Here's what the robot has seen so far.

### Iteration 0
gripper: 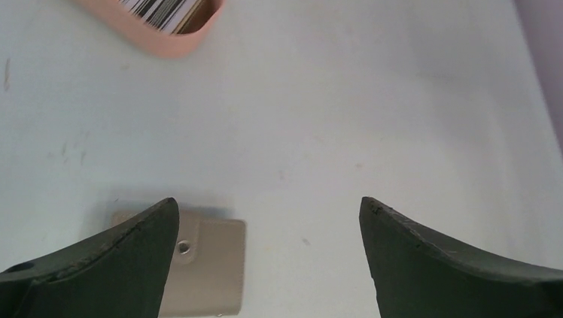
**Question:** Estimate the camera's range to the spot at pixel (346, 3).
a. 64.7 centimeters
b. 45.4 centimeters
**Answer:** b.

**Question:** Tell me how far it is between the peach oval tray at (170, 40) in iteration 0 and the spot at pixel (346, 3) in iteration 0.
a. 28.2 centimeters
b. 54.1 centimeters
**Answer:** a.

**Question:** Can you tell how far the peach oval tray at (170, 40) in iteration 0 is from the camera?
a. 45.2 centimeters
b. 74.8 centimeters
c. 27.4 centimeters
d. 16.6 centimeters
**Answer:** c.


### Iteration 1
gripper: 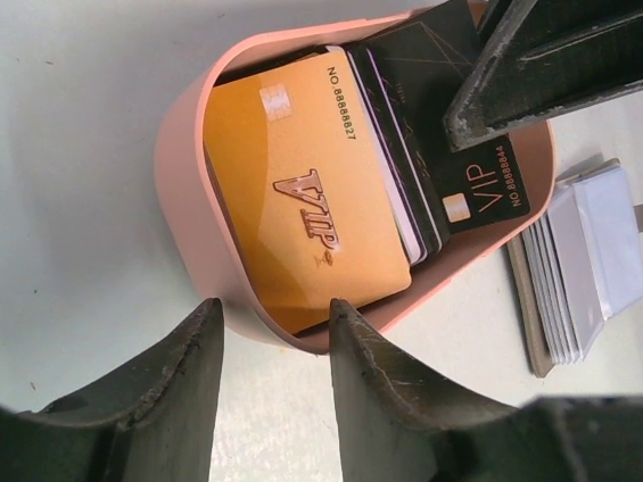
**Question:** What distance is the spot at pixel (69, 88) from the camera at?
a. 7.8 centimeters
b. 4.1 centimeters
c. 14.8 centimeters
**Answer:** c.

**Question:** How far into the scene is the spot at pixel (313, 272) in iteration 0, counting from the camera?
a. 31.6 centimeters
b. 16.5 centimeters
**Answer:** a.


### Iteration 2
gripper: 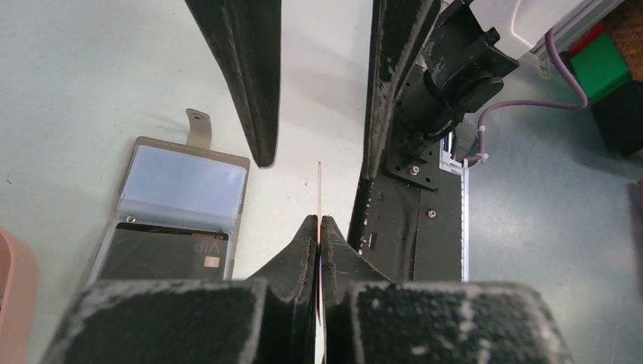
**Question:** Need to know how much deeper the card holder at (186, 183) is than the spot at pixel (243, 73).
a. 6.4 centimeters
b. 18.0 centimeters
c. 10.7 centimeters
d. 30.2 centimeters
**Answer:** b.


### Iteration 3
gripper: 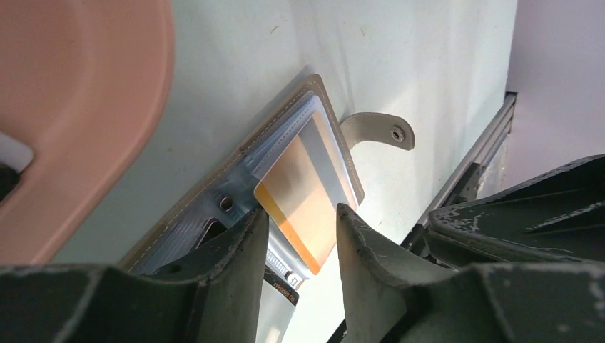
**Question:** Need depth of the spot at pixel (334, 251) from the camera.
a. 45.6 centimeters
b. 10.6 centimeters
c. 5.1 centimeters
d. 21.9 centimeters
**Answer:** d.

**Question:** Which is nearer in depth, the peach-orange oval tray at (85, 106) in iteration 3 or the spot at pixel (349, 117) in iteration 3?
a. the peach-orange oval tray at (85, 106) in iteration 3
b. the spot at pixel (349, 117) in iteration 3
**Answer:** a.

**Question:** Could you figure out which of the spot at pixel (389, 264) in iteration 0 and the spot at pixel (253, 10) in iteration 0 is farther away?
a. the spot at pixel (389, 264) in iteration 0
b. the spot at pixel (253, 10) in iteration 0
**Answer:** b.

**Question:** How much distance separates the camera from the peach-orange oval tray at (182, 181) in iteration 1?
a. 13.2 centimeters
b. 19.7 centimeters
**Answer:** a.

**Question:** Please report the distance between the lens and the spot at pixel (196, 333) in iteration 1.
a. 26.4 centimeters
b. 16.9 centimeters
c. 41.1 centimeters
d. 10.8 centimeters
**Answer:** d.

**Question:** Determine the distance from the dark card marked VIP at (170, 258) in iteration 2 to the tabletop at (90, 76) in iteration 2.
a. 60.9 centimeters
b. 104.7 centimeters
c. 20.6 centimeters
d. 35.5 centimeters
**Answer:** c.

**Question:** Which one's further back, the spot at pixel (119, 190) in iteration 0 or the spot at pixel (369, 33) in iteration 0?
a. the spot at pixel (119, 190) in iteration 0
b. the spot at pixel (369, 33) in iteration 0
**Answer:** b.

